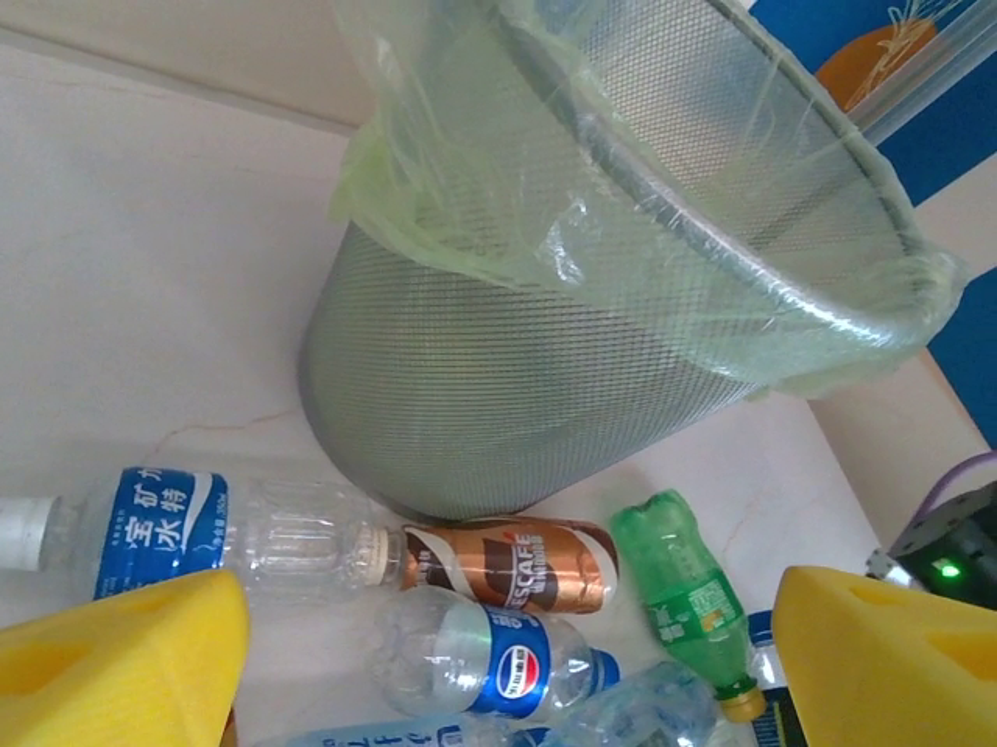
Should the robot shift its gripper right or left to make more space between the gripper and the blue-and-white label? right
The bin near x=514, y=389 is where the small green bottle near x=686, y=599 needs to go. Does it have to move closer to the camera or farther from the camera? closer
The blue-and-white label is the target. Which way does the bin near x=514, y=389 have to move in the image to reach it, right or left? left
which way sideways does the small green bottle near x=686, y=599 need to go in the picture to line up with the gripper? left
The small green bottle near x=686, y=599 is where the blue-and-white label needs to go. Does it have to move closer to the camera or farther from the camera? farther
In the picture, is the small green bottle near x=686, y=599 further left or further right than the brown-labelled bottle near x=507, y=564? right
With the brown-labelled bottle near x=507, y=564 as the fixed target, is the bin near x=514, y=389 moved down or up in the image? down
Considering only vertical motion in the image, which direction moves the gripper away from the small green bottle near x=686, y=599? up
